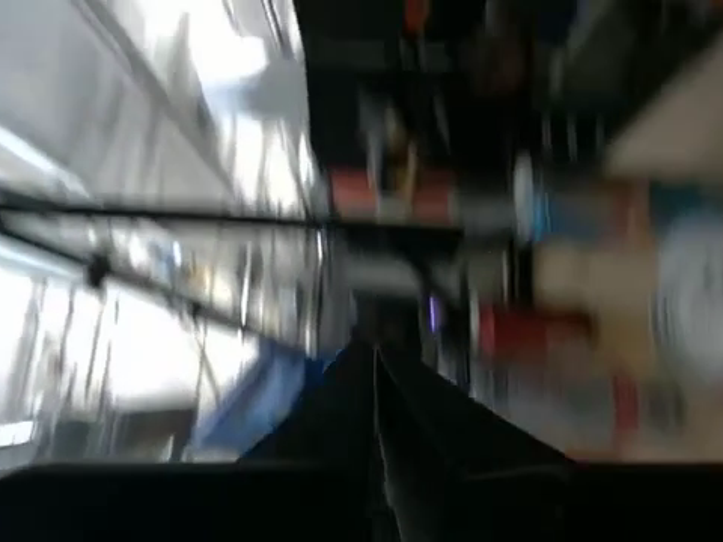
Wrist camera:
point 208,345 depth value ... 3.82 meters
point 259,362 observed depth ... 1.63 meters
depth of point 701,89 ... 0.38 meters
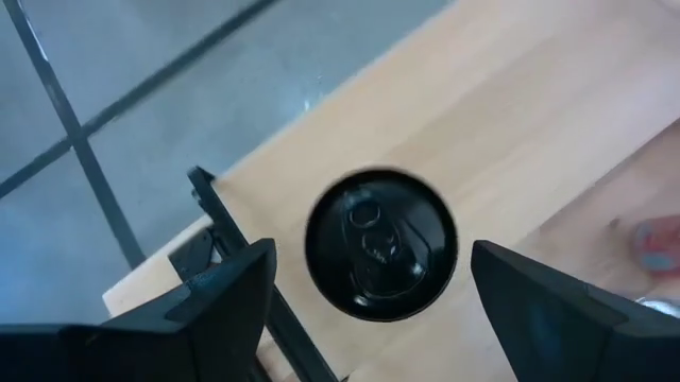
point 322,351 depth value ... 0.26 meters
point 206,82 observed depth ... 1.47 meters
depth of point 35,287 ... 1.38 meters
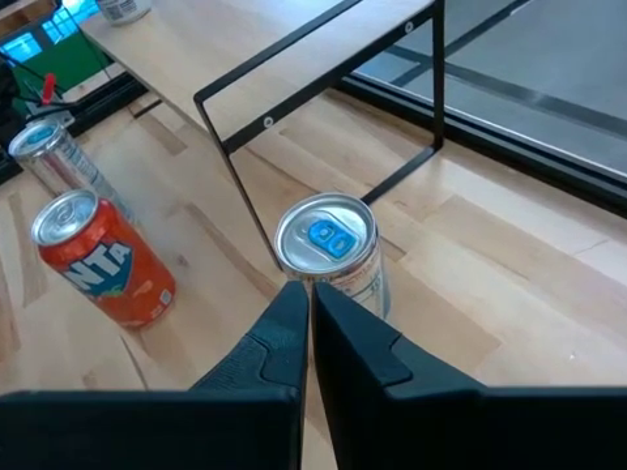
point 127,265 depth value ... 0.32 meters
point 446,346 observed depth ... 0.30 meters
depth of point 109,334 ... 0.37 meters
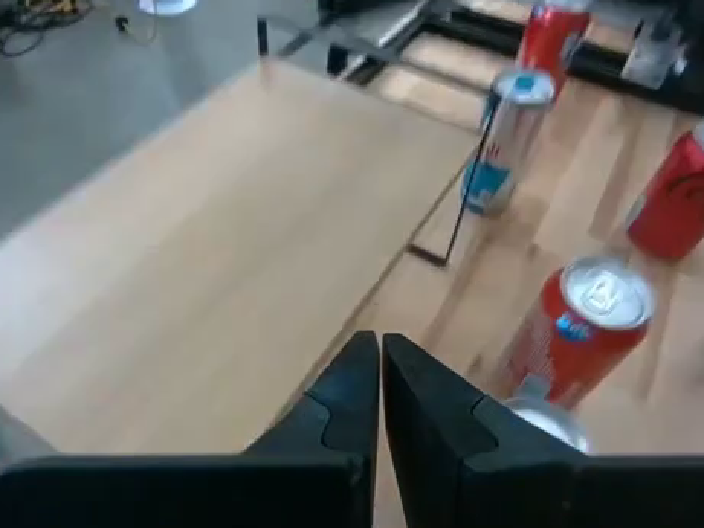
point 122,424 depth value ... 0.22 meters
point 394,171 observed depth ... 0.33 meters
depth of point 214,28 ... 2.38 meters
